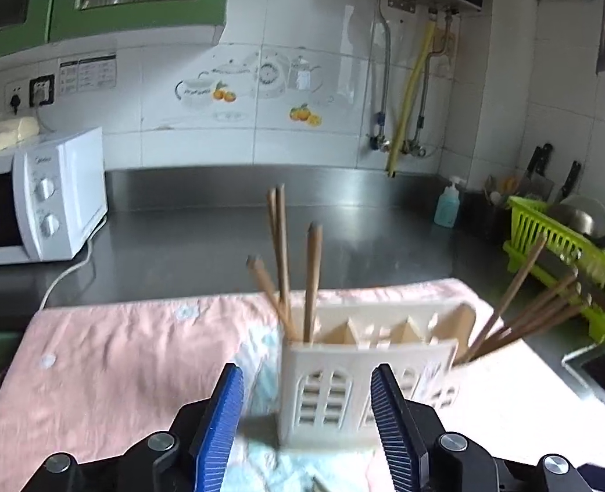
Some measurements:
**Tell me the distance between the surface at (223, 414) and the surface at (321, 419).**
0.237 m

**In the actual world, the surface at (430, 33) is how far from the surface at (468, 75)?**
0.193 m

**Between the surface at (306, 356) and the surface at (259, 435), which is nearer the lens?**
the surface at (306, 356)

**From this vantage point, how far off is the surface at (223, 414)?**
0.087 m

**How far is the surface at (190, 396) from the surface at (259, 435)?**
0.094 m

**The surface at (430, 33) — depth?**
0.921 m

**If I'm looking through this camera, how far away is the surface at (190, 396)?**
0.367 m

